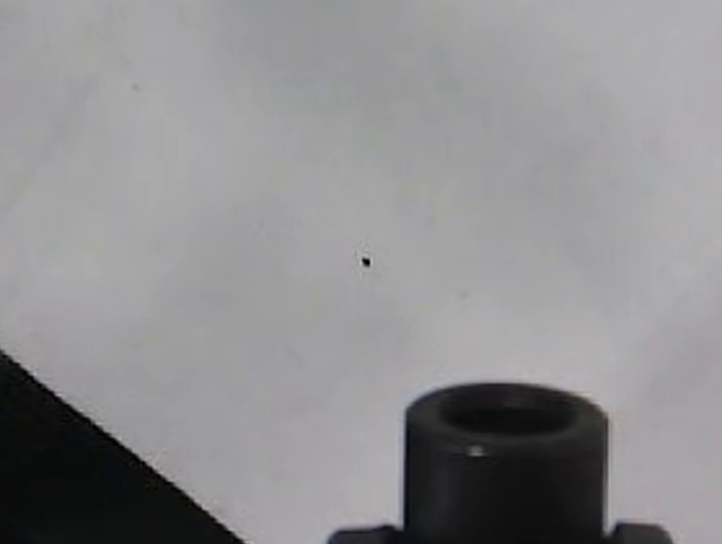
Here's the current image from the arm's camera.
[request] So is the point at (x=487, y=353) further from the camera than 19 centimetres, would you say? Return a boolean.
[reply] true
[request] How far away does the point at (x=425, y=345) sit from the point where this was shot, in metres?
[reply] ~0.287 metres
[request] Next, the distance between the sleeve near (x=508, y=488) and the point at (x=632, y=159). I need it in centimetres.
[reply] ~18.1 centimetres
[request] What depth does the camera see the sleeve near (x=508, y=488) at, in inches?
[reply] ~4.1 inches
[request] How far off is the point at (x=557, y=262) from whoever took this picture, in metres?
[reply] ~0.280 metres
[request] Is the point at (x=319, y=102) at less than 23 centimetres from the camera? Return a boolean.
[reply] false
